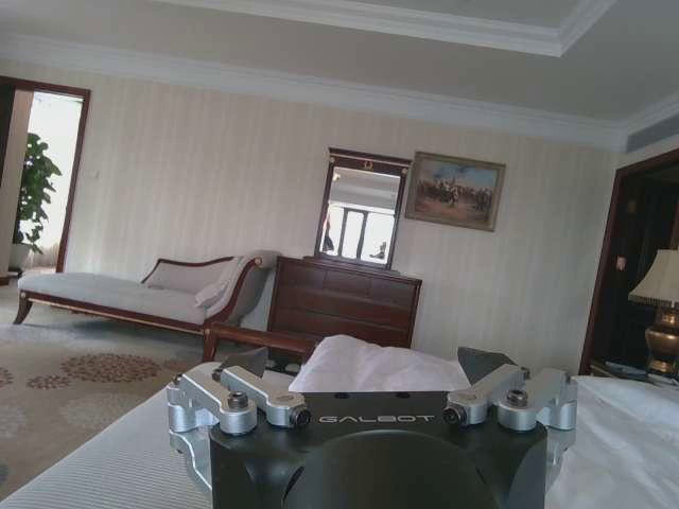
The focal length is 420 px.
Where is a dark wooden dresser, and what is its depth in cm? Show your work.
Position in the image: (321, 299)
Opposite edges: (274, 292), (415, 315)
Apparent size = sqrt((415 - 274)**2 + (315 - 292)**2) = 143 px
Actual size ~ 111.7 cm
Distance from the camera = focal length * actual size / apparent size = 420 * 111.7 / 143 = 328.1 cm
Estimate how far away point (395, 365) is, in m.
1.482
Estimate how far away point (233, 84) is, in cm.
373.0
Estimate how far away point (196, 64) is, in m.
3.725
